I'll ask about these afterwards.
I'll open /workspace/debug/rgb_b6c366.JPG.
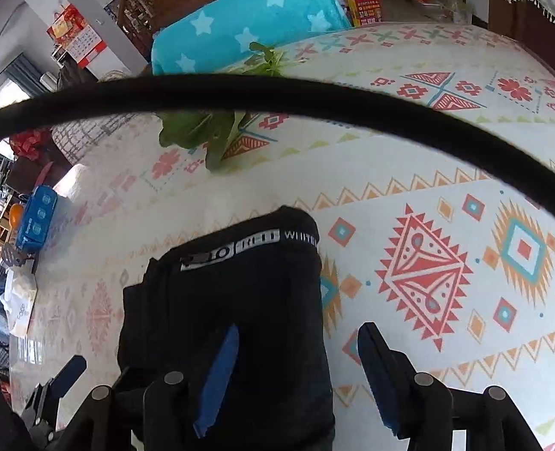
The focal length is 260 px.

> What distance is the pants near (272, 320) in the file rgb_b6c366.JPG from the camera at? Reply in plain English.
13.6 centimeters from the camera.
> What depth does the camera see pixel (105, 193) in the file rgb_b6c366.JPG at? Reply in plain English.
Looks like 42.8 centimeters.
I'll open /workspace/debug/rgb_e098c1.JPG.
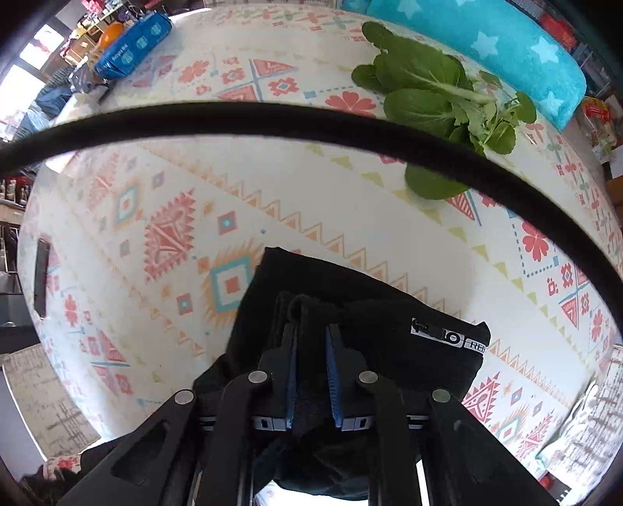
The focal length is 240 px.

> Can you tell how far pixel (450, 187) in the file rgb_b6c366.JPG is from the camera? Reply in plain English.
Close to 18.9 centimeters.
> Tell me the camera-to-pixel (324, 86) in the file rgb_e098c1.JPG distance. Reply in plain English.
The depth is 19.7 centimeters.
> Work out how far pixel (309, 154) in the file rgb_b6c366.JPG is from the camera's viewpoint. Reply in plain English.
26.2 centimeters or so.
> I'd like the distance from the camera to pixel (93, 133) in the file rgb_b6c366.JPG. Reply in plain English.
About 60.0 centimeters from the camera.
